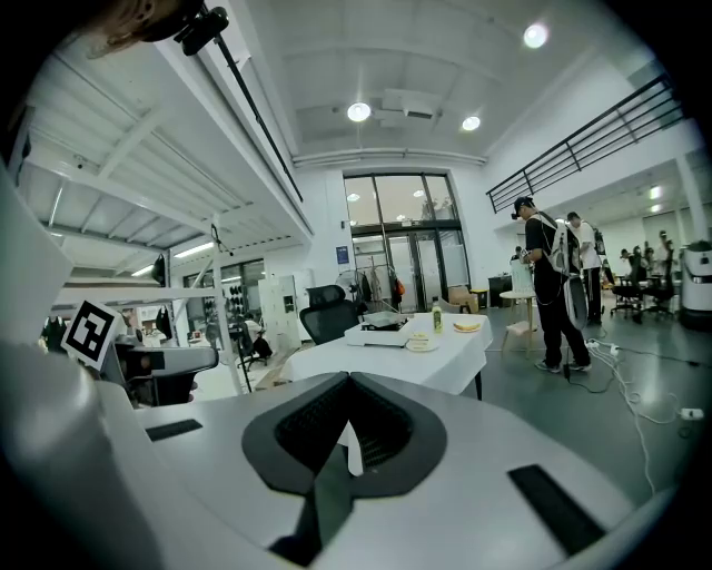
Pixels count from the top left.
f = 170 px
As seen in the photo, which lies farther from the camera: pixel (215, 163) or pixel (264, 382)? pixel (264, 382)
Where in the image do you see any table, and how far from the camera (in m)? (413, 362), 0.60 m
